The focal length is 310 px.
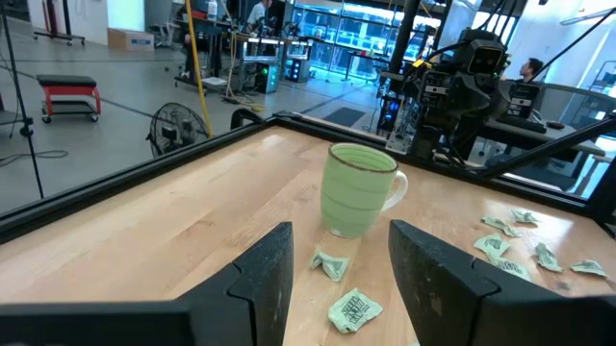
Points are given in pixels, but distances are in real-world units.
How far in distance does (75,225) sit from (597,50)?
4494mm

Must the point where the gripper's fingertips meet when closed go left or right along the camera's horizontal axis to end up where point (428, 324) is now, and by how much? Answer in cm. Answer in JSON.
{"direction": "right", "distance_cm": 2.0}

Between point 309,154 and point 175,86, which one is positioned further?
point 175,86

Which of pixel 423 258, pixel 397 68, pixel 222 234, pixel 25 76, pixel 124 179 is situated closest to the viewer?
pixel 423 258

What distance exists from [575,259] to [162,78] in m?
5.608

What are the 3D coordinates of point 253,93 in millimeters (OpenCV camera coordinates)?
(-866, -1259, 4729)

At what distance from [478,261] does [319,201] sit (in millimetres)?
407

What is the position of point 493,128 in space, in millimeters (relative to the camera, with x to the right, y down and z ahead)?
(660, -174, 1118)

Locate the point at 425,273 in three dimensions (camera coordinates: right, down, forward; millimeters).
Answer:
(29, 25, 79)

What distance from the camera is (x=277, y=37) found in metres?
4.442

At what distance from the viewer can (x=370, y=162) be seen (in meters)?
0.418

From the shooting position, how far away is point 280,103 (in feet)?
14.300

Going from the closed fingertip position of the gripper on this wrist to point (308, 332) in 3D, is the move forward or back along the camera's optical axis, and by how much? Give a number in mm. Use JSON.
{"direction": "forward", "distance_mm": 154}

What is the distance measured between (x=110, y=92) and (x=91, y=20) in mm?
2564

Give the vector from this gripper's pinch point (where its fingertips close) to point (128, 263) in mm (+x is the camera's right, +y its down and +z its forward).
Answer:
(-183, 64, 184)

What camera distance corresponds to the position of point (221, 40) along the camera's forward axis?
4.474 m

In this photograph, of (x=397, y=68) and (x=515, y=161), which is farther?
(x=397, y=68)

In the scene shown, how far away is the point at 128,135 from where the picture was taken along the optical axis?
2807 millimetres

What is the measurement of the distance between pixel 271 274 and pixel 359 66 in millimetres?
4998

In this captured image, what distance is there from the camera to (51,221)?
0.320m

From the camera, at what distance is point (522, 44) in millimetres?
3813

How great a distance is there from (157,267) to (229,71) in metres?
4.593

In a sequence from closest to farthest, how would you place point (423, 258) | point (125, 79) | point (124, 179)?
point (423, 258)
point (124, 179)
point (125, 79)

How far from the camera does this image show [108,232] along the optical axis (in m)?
0.326

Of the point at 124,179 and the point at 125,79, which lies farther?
the point at 125,79

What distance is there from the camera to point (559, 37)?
359.9 centimetres

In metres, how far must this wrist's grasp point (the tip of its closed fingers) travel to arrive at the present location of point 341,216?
0.276
